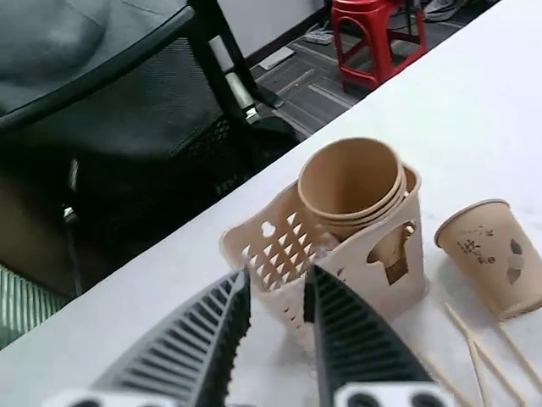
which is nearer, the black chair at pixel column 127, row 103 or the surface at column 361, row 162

the surface at column 361, row 162

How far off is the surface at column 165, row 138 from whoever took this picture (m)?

around 0.815 meters

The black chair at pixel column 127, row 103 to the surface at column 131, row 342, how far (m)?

around 0.451 meters

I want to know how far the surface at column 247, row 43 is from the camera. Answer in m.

around 2.471 meters

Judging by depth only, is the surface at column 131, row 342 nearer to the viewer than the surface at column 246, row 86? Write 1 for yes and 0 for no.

1

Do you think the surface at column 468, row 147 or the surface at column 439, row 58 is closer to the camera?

the surface at column 468, row 147

